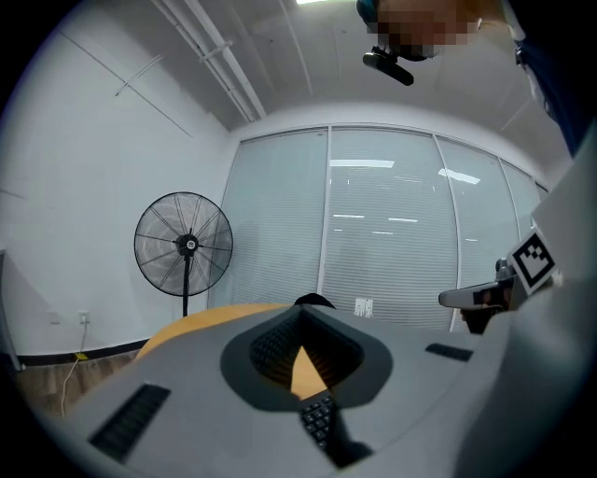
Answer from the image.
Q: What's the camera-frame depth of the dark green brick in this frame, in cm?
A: This photo doesn't show any dark green brick.
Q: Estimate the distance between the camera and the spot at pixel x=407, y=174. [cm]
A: The distance between the lens and the spot at pixel x=407, y=174 is 91.9 cm.
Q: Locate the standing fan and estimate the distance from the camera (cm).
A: x=184, y=246, 84.6 cm
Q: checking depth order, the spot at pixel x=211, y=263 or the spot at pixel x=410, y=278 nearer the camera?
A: Weighing the spot at pixel x=211, y=263 against the spot at pixel x=410, y=278 for camera distance, the nearer is the spot at pixel x=410, y=278.
